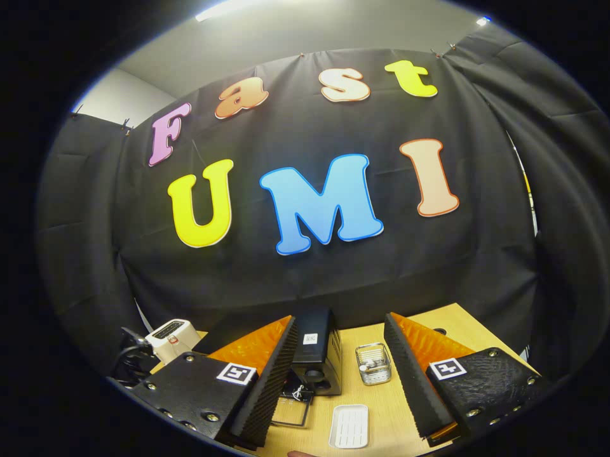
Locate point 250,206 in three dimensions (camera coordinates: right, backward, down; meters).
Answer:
(-0.170, -0.608, -0.076)

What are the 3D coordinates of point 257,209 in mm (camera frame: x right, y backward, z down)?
(-145, -605, -66)

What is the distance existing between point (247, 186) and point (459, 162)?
0.694m

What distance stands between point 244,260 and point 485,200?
2.755ft

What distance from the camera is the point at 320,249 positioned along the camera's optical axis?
587 millimetres

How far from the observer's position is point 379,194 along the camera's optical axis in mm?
550

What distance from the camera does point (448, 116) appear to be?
48.0 cm

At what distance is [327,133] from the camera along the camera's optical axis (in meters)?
0.556

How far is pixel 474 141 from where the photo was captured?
462mm

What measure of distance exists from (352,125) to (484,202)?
52.8 centimetres

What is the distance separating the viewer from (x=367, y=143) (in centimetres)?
54.1

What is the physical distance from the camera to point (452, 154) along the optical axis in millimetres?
497

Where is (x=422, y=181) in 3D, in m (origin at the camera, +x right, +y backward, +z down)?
(0.347, -0.523, -0.166)

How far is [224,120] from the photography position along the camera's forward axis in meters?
0.601

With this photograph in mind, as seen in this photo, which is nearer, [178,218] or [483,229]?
[483,229]

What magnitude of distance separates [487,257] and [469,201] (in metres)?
0.240

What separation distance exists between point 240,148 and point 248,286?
20.02 inches

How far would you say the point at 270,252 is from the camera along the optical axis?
2.002 feet

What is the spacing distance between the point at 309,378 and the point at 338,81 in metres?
0.960
